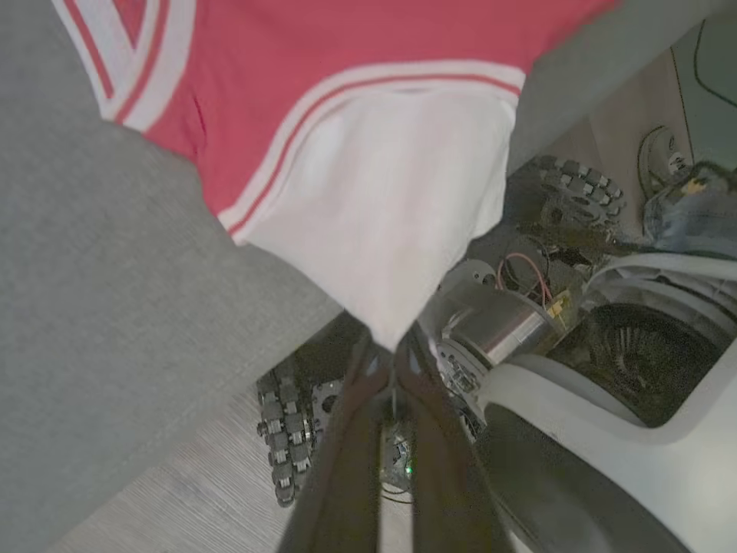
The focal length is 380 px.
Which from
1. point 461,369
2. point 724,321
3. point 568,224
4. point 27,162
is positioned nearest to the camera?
point 27,162

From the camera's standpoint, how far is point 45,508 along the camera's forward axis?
20.3 centimetres

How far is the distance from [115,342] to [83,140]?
98mm

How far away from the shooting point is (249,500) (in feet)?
1.956

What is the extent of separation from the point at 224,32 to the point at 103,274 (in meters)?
0.126

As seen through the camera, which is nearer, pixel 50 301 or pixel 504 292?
pixel 50 301

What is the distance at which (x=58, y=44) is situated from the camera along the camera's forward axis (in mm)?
158

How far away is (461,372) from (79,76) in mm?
427

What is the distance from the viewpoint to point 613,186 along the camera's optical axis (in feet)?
1.792

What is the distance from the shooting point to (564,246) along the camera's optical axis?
1.933 feet

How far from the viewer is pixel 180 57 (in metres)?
0.168

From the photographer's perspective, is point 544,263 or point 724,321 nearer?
point 724,321

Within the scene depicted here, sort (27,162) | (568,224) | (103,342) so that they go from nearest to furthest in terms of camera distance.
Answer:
(27,162) → (103,342) → (568,224)

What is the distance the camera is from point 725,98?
2.772 ft

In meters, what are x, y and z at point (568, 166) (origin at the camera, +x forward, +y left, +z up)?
(0.548, -0.301, 0.166)

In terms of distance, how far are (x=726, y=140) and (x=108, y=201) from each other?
1.282m

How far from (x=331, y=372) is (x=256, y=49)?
0.373m

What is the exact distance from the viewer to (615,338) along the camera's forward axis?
12.78 inches

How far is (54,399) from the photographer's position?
0.630ft

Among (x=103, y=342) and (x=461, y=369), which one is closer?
(x=103, y=342)

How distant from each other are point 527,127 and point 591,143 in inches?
25.77

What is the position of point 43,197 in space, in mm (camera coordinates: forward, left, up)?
(169, 143, 35)

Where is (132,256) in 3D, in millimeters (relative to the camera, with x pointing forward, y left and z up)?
(190, 116, 10)
